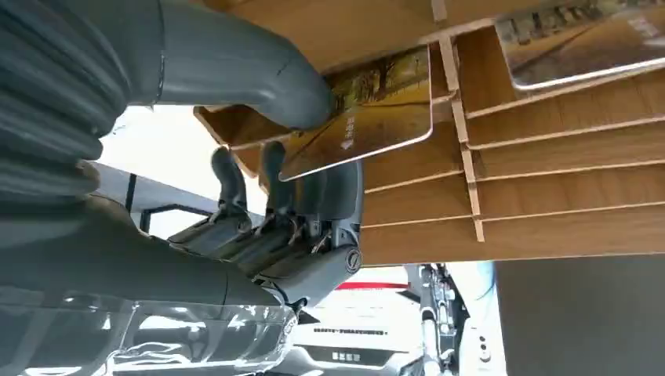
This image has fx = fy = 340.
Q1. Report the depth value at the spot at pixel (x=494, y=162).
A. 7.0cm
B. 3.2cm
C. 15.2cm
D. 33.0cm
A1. C

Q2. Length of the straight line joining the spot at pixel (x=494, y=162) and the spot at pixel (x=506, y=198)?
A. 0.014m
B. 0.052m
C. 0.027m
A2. C

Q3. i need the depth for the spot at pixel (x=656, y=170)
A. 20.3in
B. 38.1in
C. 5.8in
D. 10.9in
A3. C

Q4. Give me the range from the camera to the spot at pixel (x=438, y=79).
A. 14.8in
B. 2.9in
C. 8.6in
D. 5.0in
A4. D

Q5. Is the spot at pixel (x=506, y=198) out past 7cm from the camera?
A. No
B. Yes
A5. B

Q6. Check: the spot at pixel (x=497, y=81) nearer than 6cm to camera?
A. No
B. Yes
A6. A

